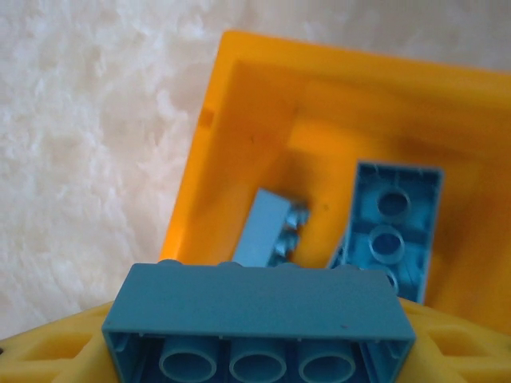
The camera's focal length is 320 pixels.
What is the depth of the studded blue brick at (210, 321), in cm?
6.2
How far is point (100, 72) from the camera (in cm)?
26.2
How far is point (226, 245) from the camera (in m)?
0.169
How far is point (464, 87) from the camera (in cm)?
9.0
